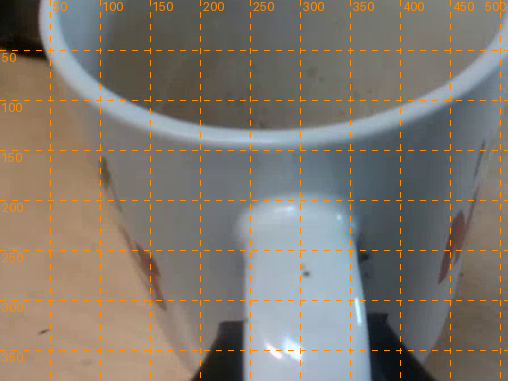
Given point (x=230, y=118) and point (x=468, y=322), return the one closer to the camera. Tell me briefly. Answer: Point (x=230, y=118) is in front.
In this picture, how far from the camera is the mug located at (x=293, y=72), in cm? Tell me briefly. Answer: Roughly 17.2 centimeters from the viewpoint.
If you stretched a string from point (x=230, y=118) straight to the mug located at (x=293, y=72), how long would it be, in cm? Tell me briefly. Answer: Best guess: 1.9 centimeters.
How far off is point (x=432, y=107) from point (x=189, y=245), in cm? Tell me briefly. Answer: Around 4.6 centimeters, point to point.
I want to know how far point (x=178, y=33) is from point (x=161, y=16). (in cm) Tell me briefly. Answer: Straight line: 0.7 centimeters.
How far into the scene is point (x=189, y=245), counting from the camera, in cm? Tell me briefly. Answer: About 11.7 centimeters from the camera.
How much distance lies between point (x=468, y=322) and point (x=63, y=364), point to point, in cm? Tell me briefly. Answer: roughly 18.4 centimeters
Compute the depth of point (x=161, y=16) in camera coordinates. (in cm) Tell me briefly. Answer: Approximately 15.0 centimeters.
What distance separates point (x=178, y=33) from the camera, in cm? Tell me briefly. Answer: The camera is 15.6 centimeters from point (x=178, y=33).
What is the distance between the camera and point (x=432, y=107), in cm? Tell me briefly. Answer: Its depth is about 9.7 centimeters.
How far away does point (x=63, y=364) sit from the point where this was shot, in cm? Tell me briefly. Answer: 31.2 centimeters or so.
